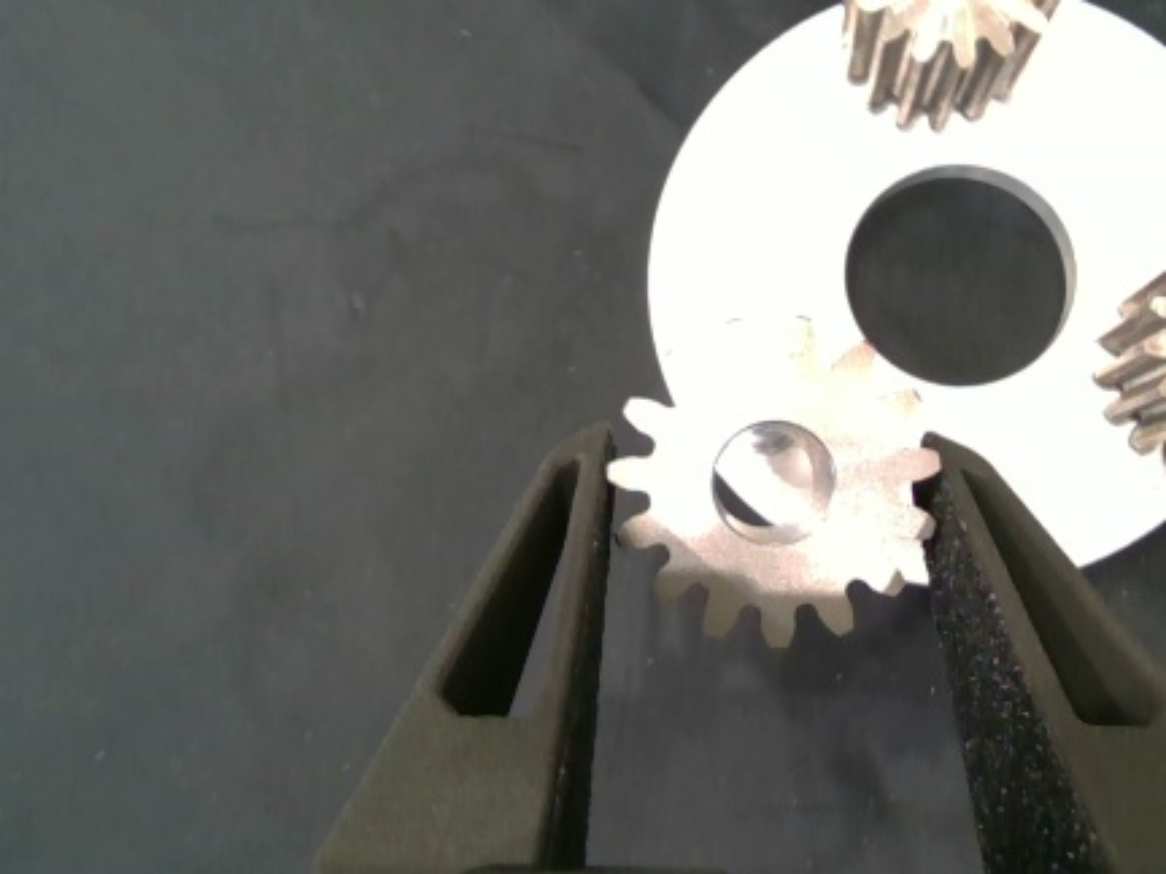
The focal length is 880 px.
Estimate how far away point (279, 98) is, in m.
0.220
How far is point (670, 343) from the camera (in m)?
0.202
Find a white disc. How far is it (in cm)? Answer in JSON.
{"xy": [1113, 147], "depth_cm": 19.9}
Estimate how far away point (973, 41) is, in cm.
17.5
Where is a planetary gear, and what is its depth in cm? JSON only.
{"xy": [940, 52], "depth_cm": 17.8}
